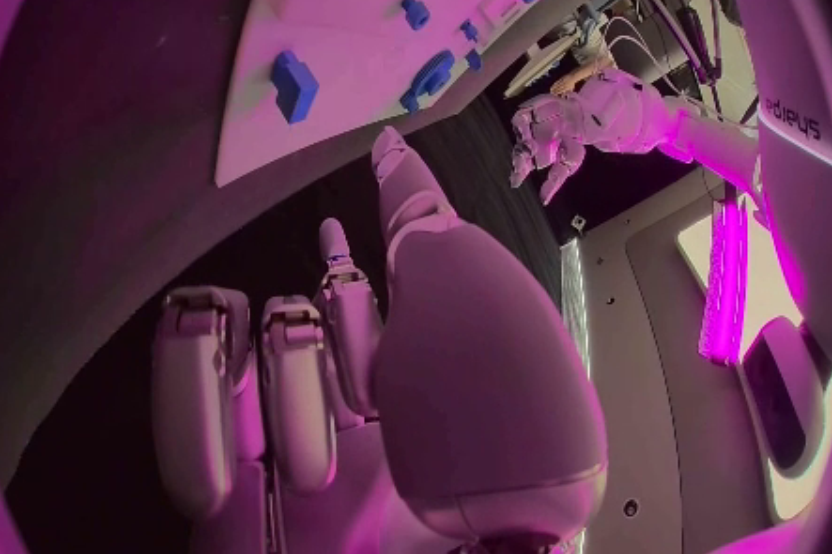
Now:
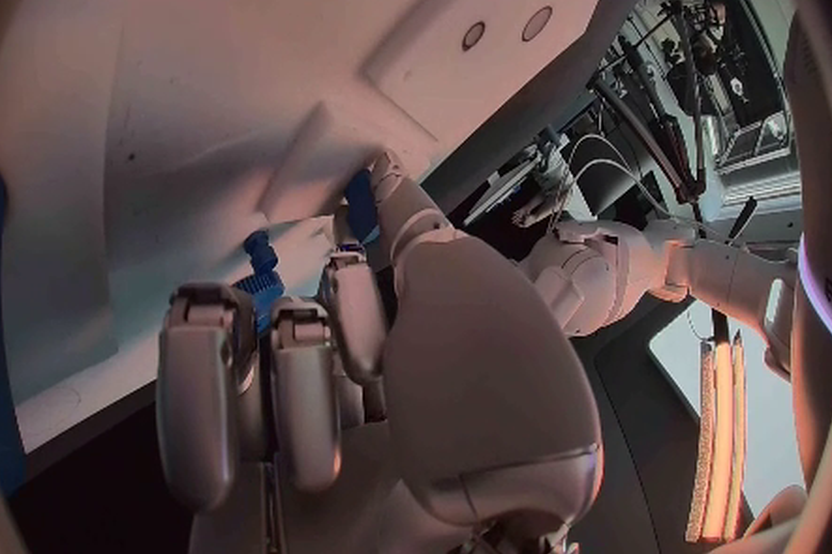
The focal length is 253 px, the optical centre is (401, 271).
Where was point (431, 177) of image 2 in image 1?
[512, 25]
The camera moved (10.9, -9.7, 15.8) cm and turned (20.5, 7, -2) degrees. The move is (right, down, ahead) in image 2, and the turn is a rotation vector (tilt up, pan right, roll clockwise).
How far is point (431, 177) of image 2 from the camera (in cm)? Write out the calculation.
In image 1: (512, 25)
Lens distortion: too large to triangulate
Estimated depth ≈ 25.8 cm
